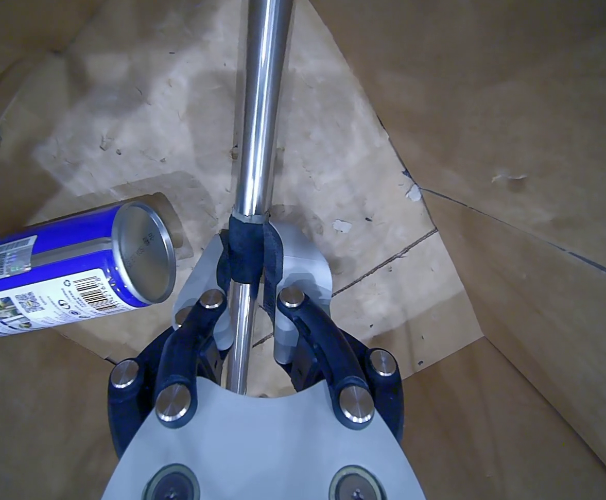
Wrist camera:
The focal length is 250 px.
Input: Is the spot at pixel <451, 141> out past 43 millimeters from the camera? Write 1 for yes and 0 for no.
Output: 1
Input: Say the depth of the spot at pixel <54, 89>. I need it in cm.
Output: 8.5 centimeters
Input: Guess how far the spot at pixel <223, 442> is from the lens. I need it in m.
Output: 0.053 meters
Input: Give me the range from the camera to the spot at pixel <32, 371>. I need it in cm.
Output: 12.1 centimeters
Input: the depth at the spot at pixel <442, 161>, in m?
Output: 0.094 meters
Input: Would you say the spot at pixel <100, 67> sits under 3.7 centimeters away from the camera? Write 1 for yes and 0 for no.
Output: 0
